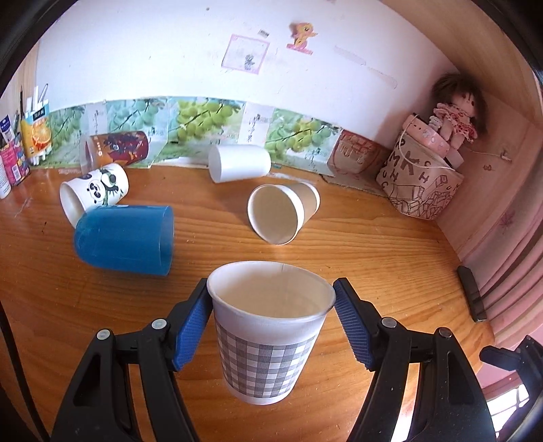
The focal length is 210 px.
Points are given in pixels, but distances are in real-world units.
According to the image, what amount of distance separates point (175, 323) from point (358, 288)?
231mm

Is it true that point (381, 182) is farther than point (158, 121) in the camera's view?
Yes

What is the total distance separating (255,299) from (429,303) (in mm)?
311

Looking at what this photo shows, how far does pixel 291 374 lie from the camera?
0.314 feet

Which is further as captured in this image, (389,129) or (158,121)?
(389,129)

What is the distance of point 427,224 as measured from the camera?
0.443 m

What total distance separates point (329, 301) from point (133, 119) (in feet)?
1.525

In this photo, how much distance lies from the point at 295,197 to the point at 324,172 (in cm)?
24.4

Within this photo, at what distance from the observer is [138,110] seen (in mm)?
307

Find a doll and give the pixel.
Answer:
[454, 118]

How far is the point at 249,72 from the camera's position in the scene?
30.7 centimetres

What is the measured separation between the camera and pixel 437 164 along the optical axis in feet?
1.068

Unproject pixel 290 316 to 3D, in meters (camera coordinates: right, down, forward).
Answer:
(0.010, 0.051, 0.112)

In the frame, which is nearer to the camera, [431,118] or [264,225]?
[264,225]

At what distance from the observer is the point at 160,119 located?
33.6 centimetres

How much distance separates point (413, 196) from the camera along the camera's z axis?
39.0cm

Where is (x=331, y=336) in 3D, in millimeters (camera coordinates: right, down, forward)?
(61, 114, 190)

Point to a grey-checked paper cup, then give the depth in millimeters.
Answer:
(268, 343), 82 millimeters

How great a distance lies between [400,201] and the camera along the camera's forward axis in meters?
0.425

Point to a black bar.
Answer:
(472, 294)
